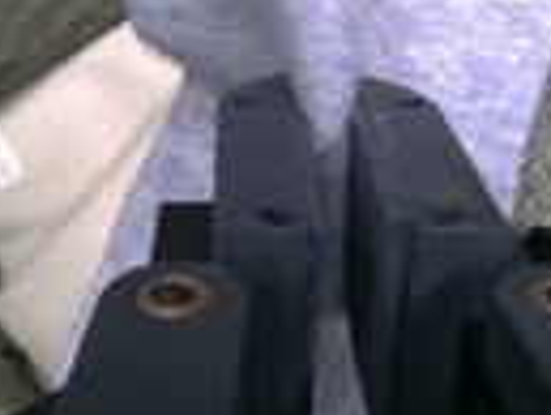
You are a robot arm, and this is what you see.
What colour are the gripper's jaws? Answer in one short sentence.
The gripper's jaws are black.
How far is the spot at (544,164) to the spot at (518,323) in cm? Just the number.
19.3
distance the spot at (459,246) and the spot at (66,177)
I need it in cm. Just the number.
17.9
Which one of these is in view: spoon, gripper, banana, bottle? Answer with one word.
Gripper
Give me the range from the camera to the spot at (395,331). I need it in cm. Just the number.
8.8
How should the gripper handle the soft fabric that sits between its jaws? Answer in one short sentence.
Pinch a fold of it firmly and lift slowly so it doesn't slip or snag.
